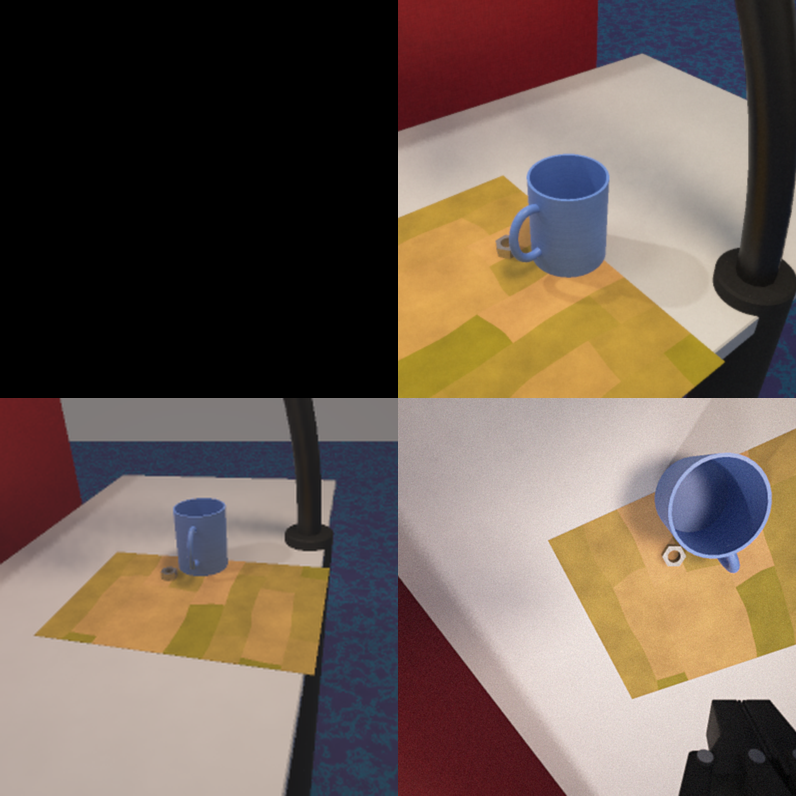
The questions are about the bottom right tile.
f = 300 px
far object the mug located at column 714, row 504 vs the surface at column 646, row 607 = surface at column 646, row 607
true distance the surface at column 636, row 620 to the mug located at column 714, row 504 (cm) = 18.2
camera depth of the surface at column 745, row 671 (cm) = 45.3
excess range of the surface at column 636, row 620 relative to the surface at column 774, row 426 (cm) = 10.6
